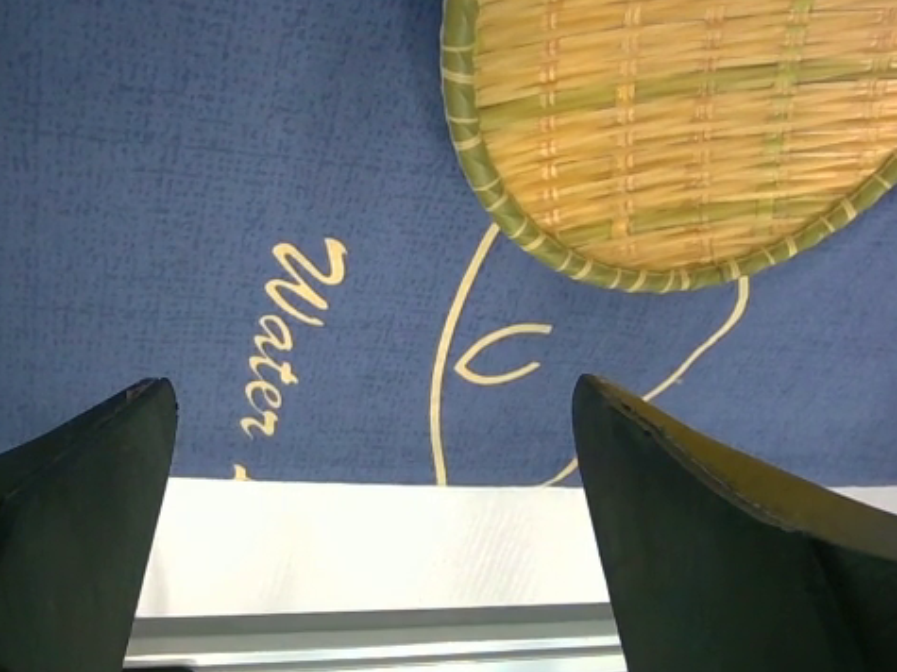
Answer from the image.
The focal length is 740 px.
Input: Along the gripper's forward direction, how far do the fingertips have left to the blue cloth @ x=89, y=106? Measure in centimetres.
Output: 9.2cm ahead.
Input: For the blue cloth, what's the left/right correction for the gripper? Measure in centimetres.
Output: From here, 8.0cm to the left.
